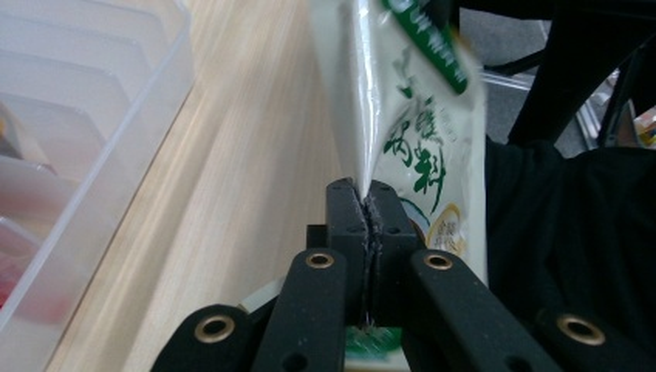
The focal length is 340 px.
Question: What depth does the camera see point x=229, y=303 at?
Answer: 16.7 cm

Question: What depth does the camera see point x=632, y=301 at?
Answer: 21.8 cm

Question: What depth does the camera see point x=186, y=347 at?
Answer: 5.3 cm

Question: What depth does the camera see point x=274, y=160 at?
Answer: 21.6 cm

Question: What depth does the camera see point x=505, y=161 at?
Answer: 32.6 cm

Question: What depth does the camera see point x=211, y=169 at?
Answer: 20.7 cm

